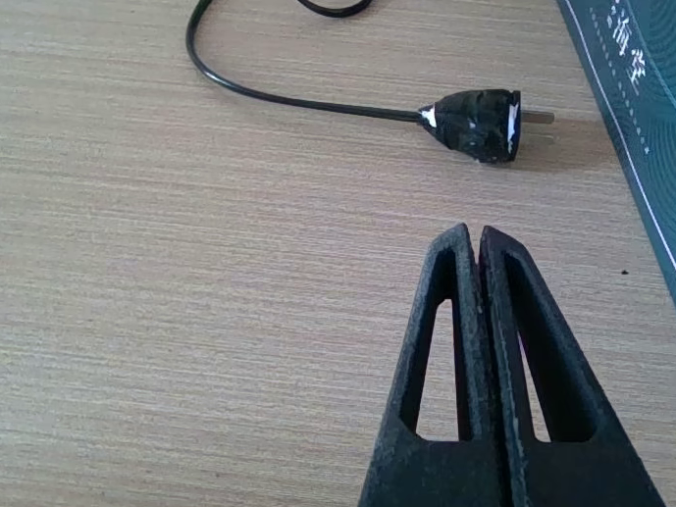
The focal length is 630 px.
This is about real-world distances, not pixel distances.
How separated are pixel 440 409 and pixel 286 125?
0.473 ft

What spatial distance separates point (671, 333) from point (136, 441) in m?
0.198

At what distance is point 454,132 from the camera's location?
10.15 inches

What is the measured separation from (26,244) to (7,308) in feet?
0.092

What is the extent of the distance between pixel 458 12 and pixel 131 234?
187 millimetres

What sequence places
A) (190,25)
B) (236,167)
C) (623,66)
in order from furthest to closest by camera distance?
(190,25), (236,167), (623,66)

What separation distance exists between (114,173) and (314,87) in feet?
0.312

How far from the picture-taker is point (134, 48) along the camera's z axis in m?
0.323

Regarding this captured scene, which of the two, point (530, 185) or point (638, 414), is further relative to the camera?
point (530, 185)

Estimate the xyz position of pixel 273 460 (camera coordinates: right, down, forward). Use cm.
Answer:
(-2.1, 7.1, 21.9)

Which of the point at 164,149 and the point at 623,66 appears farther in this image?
the point at 164,149

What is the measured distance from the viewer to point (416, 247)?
253mm

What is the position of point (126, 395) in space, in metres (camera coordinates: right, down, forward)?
(-0.074, 0.051, 0.237)

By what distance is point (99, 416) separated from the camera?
0.234 meters

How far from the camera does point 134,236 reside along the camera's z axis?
27.0 centimetres

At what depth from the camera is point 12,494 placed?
225mm

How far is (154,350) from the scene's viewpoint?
24.4cm

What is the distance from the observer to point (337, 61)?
30.7cm

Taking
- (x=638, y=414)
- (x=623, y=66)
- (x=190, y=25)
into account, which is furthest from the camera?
(x=190, y=25)

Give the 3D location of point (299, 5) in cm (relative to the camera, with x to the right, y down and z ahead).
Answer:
(-1.8, -12.5, 32.8)

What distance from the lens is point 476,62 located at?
0.974 feet

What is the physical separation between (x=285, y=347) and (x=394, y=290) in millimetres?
47

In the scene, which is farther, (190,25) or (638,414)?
(190,25)
